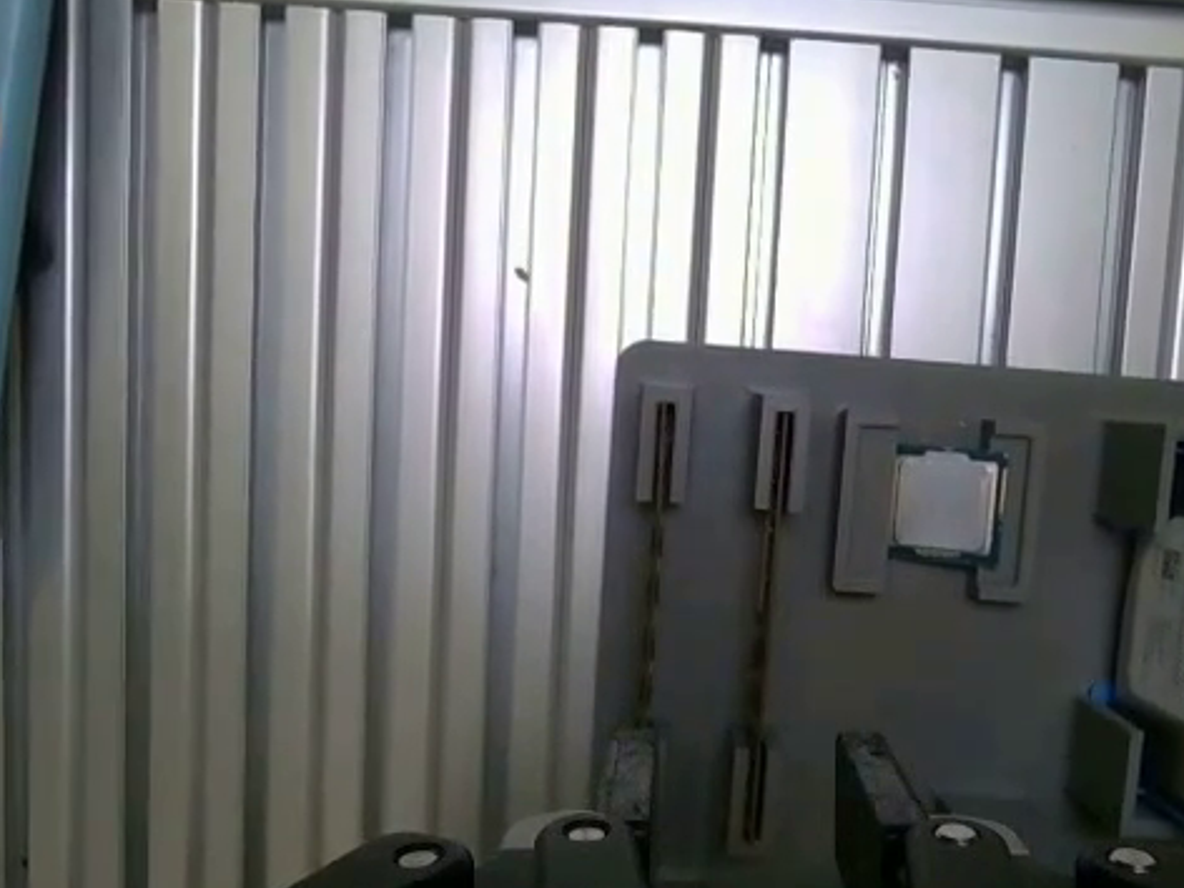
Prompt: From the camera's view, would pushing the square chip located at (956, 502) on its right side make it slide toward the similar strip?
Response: yes

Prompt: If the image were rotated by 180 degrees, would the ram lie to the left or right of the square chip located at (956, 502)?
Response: right

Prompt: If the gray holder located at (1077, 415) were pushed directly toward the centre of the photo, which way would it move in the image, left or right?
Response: left

